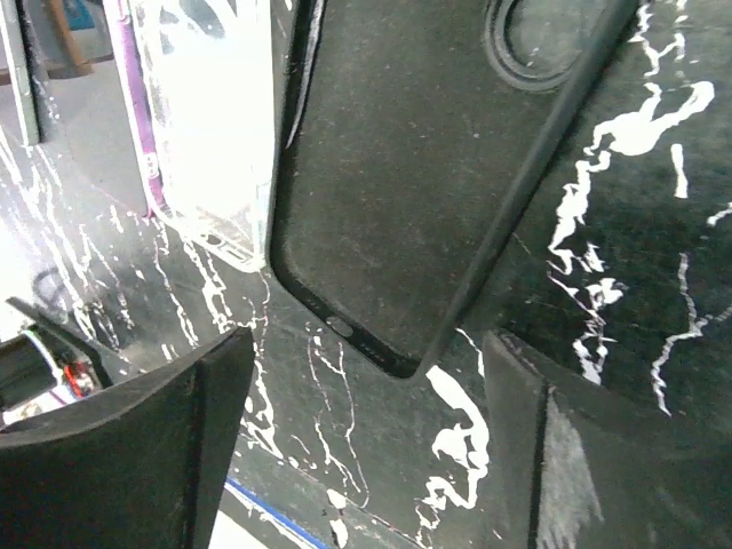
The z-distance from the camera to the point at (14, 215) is 40.8 centimeters.
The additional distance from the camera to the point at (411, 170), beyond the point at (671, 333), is 2.6 centimeters.
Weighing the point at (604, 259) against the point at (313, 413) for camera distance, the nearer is the point at (604, 259).
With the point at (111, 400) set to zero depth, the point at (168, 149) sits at 12.5 centimeters.
